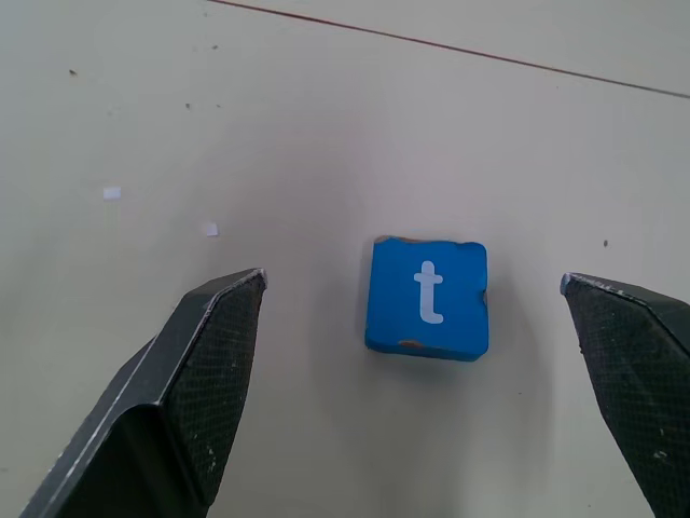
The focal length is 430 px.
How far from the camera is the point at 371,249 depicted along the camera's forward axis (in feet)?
0.43

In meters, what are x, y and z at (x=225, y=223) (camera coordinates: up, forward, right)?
(0.011, 0.132, -0.035)

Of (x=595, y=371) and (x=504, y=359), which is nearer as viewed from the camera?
(x=595, y=371)

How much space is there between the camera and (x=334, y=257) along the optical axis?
0.13 m

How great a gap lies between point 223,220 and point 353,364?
59 mm

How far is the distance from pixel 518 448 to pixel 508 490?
1.0 centimetres

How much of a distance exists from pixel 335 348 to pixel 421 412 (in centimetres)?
2.8

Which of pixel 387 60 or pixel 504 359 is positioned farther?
pixel 387 60

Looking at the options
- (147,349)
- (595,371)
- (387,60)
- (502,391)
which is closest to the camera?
(147,349)

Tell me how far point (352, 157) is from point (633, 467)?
0.11 metres

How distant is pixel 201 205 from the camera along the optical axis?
0.13m

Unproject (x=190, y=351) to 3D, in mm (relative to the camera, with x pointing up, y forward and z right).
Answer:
(-14, 64, -23)

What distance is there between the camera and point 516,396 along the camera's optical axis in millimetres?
113

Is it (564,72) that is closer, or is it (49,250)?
(49,250)

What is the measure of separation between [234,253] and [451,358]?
0.07 metres

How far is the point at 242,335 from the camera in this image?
0.09 metres

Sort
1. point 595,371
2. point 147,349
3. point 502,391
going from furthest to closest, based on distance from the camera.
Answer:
point 502,391 → point 595,371 → point 147,349

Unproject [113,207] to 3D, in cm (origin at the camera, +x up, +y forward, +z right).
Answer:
(1.6, 13.2, -7.1)

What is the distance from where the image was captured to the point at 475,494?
0.335ft

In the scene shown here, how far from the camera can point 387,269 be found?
0.12m

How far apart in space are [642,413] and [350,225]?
0.09 meters

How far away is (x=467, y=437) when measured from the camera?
0.353 feet

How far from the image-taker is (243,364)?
0.09m
